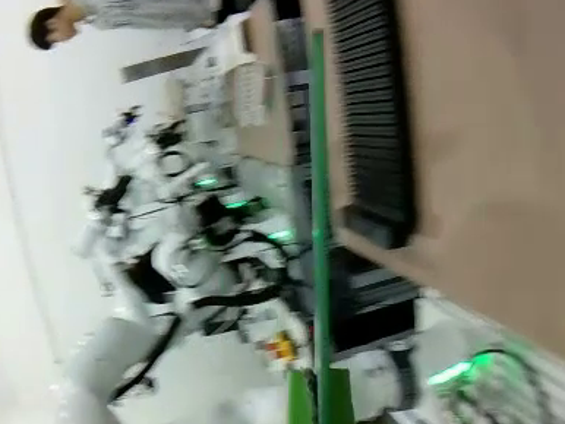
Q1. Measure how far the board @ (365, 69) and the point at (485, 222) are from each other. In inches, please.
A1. 11.2

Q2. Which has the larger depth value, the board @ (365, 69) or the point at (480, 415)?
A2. point at (480, 415)

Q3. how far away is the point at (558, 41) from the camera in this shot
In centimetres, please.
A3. 38.5

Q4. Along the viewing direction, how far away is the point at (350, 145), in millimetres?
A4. 806

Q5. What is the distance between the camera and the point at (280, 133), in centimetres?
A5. 185.1

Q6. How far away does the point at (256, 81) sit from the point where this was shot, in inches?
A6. 77.9

